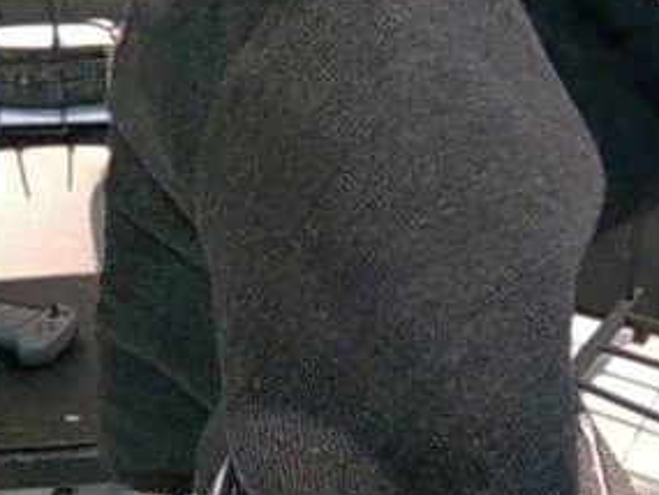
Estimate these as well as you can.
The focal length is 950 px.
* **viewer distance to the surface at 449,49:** 8.2 cm
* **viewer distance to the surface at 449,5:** 8.8 cm
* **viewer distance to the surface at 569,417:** 6.6 cm
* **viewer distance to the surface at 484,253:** 6.9 cm
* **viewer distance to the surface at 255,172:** 8.7 cm
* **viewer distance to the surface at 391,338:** 6.8 cm
